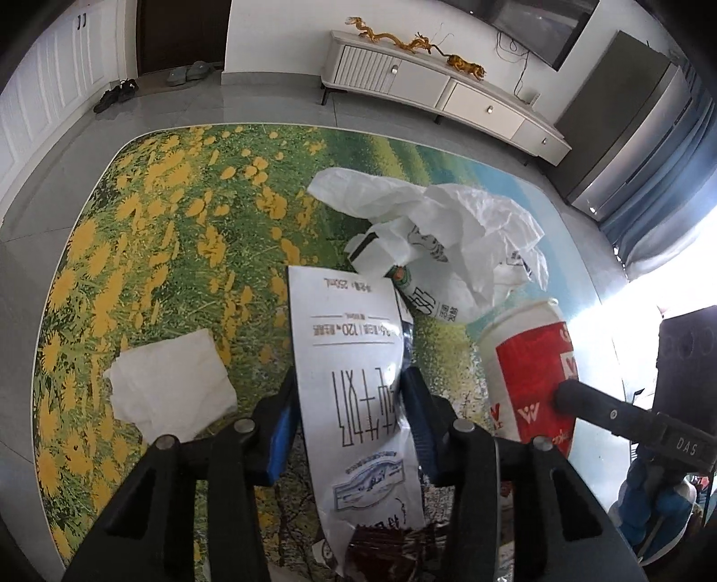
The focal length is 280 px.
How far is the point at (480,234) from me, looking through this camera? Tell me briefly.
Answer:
0.117 m or so.
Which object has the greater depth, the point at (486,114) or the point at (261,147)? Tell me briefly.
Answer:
I'd go with the point at (486,114).
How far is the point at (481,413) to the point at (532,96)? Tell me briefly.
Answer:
Best guess: 2.245 m.
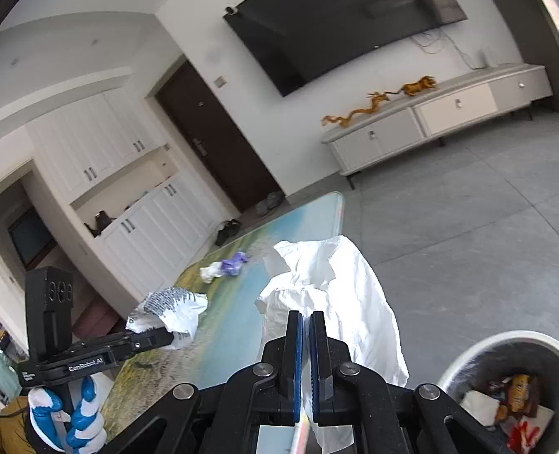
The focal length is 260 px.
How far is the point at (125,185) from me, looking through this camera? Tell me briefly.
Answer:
2.441 m or so.
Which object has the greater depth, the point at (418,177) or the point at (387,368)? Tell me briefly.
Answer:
I'd go with the point at (418,177).
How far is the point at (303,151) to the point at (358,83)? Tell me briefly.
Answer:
Best guess: 0.691 m.
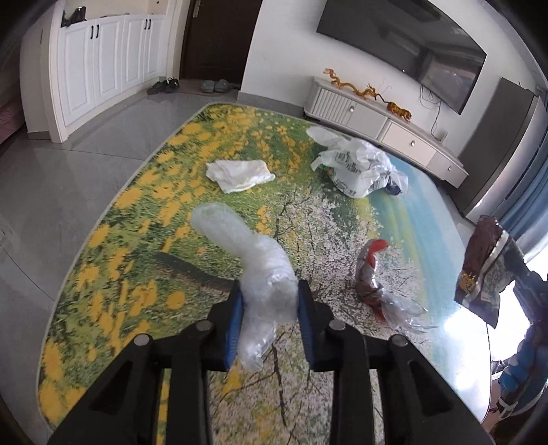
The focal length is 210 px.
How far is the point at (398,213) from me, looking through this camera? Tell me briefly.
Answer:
0.286 m or so.
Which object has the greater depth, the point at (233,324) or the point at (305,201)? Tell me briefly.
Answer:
I'd go with the point at (305,201).
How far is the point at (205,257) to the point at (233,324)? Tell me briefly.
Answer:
Best guess: 0.100 m.
